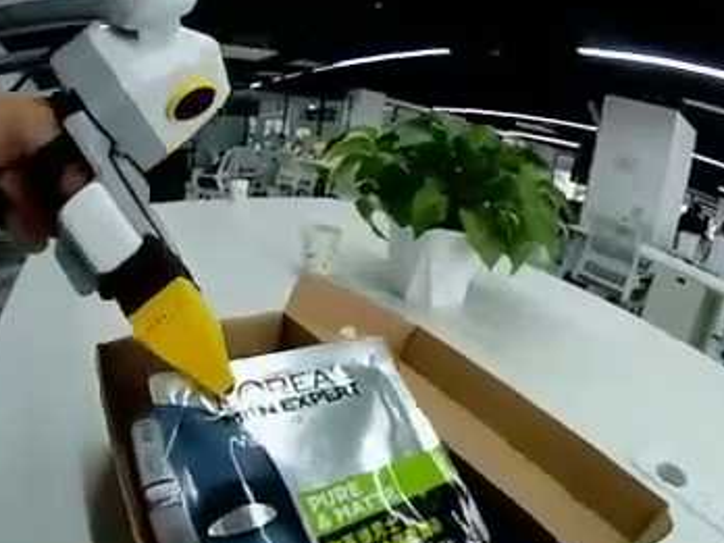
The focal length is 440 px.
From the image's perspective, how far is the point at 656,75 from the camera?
148.51 inches

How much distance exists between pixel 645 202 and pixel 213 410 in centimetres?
536.7

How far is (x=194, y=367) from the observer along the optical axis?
0.502ft

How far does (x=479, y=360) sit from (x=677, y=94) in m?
5.462

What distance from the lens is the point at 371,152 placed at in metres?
0.657

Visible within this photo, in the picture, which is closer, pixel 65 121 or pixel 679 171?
pixel 65 121

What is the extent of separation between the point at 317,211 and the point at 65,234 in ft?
4.650

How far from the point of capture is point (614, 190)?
456.0 centimetres

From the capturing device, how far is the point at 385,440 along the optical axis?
0.175 m

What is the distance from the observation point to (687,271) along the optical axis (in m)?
2.461

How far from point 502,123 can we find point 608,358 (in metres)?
6.120

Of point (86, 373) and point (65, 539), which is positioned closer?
point (65, 539)

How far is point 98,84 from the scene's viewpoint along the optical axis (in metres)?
0.149

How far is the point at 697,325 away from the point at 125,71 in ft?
11.016

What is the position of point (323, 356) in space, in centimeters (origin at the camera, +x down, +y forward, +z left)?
(3.8, 19.5, 1.7)

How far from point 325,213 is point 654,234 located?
4.391 metres

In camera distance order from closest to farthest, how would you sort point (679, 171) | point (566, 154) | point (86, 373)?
point (86, 373) < point (679, 171) < point (566, 154)

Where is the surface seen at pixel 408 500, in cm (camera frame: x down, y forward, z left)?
(8.9, 15.6, -1.9)

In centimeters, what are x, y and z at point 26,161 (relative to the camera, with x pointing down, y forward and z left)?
(-6.1, 15.2, 14.7)

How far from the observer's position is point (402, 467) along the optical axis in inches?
6.57

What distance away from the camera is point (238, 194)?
1.597 m

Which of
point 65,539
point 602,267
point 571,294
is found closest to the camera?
point 65,539

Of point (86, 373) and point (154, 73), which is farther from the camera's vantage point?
point (86, 373)
